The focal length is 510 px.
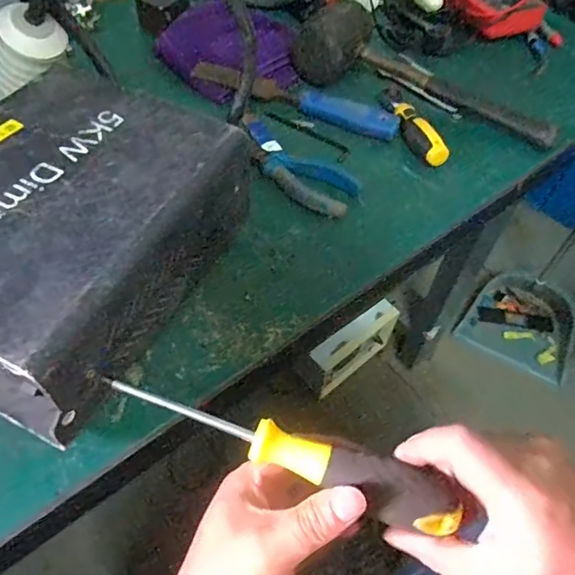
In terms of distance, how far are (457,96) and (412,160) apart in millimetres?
108

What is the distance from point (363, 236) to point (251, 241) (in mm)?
100

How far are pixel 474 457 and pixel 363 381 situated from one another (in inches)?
41.36

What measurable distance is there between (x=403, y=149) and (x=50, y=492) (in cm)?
43.0

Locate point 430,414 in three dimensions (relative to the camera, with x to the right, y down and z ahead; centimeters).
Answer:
(37.1, 33.0, 131.9)

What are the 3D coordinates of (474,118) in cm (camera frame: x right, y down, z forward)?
(20.0, -18.1, 54.3)

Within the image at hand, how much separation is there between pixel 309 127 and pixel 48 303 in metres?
0.35

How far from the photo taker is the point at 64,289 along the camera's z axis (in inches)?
10.76

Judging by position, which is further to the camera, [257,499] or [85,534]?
[85,534]

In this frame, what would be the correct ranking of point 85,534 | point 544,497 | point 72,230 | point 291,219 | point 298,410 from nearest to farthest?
point 544,497 < point 72,230 < point 291,219 < point 85,534 < point 298,410

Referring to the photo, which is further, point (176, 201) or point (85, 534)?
point (85, 534)

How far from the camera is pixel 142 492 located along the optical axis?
1046 mm

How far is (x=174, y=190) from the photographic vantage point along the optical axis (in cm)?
32.2

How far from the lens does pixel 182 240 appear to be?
0.34 meters

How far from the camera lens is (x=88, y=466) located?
12.74 inches

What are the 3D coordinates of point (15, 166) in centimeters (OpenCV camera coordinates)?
(-17.5, -7.8, 32.7)

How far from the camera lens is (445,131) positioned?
21.47 inches

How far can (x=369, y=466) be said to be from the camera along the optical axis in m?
0.26

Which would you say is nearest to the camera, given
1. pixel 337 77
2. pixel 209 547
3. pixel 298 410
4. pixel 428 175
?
pixel 209 547

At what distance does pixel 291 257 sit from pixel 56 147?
7.67 inches

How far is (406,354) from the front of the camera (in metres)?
1.29

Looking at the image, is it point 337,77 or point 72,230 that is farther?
point 337,77

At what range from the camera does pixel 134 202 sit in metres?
0.31
